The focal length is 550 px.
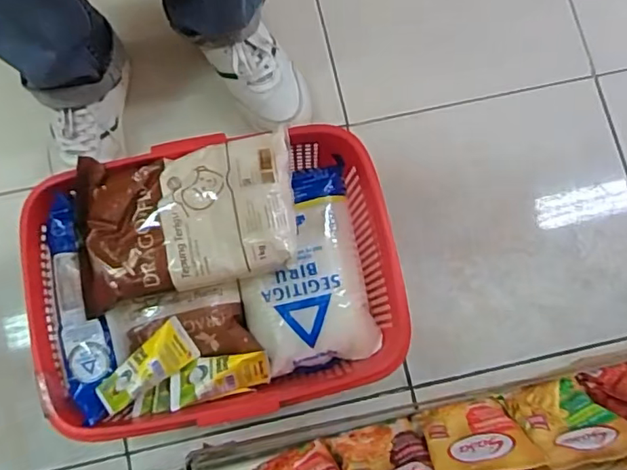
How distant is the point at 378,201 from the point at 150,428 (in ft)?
1.106

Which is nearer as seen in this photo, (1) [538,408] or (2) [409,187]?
(1) [538,408]

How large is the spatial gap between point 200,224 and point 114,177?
110mm

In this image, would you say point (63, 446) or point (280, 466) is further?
point (63, 446)

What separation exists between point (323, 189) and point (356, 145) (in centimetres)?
6.2

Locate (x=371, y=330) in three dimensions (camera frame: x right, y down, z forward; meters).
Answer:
(0.066, 0.108, 0.620)

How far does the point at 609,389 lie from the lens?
0.591m

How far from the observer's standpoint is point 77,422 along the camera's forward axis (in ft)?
1.798

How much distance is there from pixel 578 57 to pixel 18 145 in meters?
0.932

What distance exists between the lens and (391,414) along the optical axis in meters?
0.742

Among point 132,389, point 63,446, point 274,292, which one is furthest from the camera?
point 63,446

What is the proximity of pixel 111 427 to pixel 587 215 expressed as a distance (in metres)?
0.694

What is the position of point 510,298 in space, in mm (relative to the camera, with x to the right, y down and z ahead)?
(276, 89, 765)

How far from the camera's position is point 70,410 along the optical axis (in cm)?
55.2

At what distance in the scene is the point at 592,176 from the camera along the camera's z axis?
80.9cm

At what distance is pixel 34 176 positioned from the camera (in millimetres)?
933

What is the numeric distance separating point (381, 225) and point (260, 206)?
5.20 inches

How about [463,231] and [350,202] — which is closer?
[350,202]

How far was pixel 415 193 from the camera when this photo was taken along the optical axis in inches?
32.39

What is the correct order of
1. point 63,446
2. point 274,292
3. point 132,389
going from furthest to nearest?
point 63,446 → point 274,292 → point 132,389

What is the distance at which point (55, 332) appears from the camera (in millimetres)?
580

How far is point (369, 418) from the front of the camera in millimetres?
737

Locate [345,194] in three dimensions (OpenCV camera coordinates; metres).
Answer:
(0.037, -0.046, 0.630)
